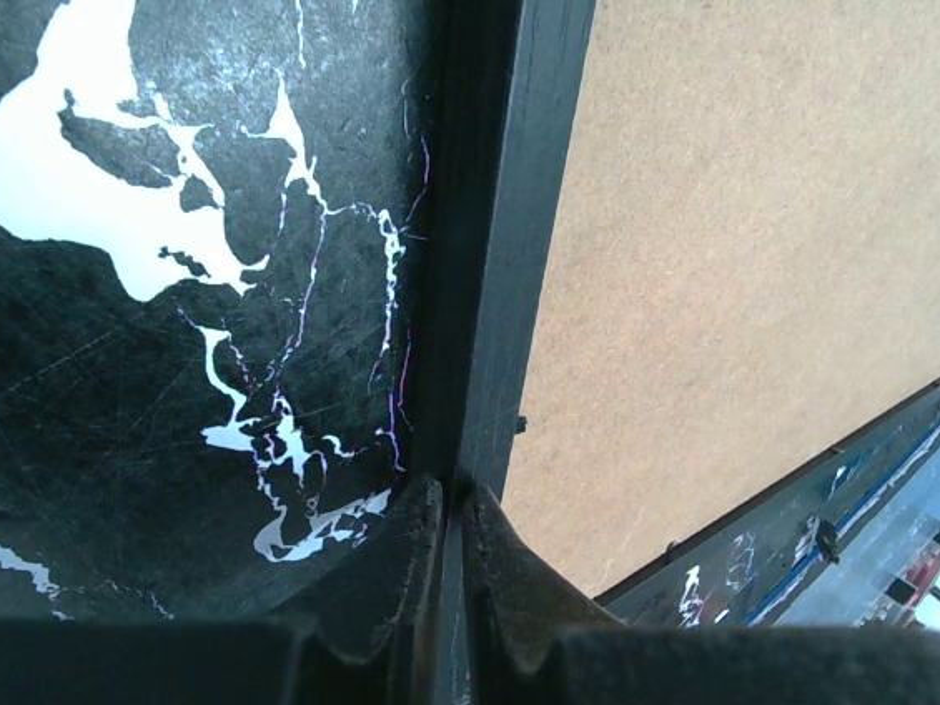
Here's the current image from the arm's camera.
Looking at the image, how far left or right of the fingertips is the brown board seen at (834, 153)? The left/right displacement of the brown board relative to the tool tip is 9.9 cm right.
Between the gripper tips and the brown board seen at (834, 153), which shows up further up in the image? In the image, the brown board seen at (834, 153) appears further up.
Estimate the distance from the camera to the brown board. In camera coordinates, the brown board has a depth of 18.4 cm.
